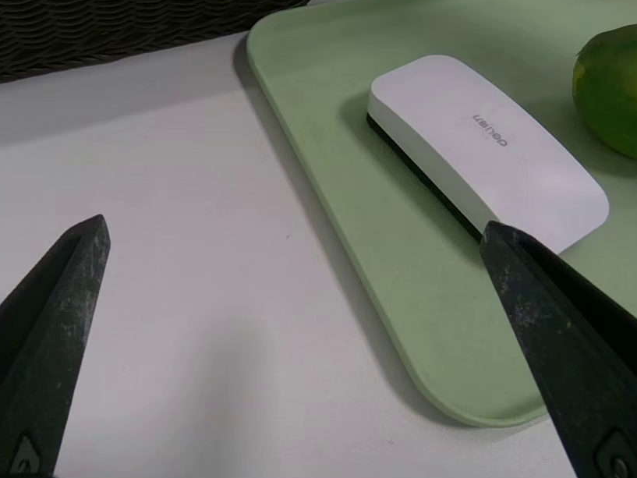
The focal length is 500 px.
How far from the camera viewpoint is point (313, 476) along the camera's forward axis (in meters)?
0.20

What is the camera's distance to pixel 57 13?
24.8 centimetres

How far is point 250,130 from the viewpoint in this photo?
0.29 meters

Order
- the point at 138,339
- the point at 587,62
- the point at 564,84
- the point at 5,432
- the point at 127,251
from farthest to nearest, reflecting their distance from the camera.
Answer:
the point at 564,84 → the point at 587,62 → the point at 127,251 → the point at 138,339 → the point at 5,432

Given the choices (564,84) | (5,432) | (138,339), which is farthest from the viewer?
(564,84)

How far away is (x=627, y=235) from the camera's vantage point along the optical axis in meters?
0.28

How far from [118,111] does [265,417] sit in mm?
190

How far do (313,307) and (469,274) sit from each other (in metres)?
0.08

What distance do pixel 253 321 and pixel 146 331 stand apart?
0.05 m

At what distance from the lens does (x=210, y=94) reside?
297mm

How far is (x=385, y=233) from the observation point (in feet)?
0.86

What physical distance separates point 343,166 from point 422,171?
0.04m

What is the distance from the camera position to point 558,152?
264 mm

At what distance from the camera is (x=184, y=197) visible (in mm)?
257

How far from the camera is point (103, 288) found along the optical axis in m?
0.23

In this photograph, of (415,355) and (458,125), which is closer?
(415,355)

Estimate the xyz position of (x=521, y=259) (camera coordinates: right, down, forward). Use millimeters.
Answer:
(41, 4, 108)

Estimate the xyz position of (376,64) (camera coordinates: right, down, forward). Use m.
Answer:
(0.035, -0.110, 0.326)

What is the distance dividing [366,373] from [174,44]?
231 mm

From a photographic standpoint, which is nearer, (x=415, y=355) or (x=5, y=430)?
(x=5, y=430)

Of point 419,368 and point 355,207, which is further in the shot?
point 355,207

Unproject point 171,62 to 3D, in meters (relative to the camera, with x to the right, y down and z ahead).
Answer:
(-0.092, -0.110, 0.306)

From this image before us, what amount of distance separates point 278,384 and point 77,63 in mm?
226
